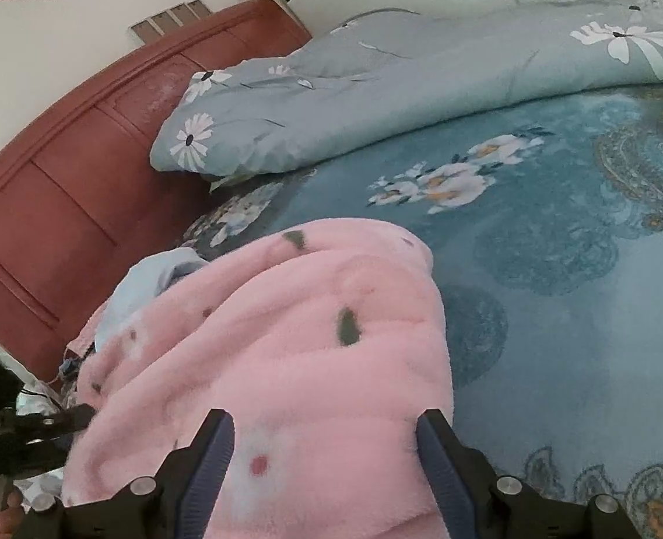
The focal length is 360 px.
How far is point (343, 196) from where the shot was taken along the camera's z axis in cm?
49.0

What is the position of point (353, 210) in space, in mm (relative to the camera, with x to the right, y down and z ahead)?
(27, -73, 440)

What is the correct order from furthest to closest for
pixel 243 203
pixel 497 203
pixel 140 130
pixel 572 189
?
pixel 140 130, pixel 243 203, pixel 497 203, pixel 572 189

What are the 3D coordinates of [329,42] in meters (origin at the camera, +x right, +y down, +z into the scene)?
(-0.002, -0.769, 1.022)

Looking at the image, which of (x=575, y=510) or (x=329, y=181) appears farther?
(x=329, y=181)

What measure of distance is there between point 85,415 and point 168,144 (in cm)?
79.5

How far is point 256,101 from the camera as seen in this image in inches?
32.04

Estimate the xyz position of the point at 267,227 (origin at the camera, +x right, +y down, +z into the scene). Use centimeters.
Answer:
(-10.2, -7.0, 57.2)

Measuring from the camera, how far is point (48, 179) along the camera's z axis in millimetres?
713

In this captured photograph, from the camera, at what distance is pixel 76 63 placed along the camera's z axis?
84.5cm

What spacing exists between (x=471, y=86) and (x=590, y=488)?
1.638 feet

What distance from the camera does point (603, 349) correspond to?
0.459ft

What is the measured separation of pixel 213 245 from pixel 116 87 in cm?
71.7

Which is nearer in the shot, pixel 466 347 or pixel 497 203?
pixel 466 347

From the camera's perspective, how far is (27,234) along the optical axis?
66.5 centimetres

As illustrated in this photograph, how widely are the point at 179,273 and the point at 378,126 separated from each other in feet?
1.268

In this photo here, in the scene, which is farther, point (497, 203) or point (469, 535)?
point (497, 203)

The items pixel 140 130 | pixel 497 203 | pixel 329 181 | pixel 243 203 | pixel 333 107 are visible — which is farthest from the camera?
pixel 140 130

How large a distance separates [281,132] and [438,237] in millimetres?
530

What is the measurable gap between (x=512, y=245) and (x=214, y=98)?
33.60 inches

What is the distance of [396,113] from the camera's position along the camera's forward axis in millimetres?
530

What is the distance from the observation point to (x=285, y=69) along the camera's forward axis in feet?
2.941

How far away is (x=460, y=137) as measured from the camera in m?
0.429
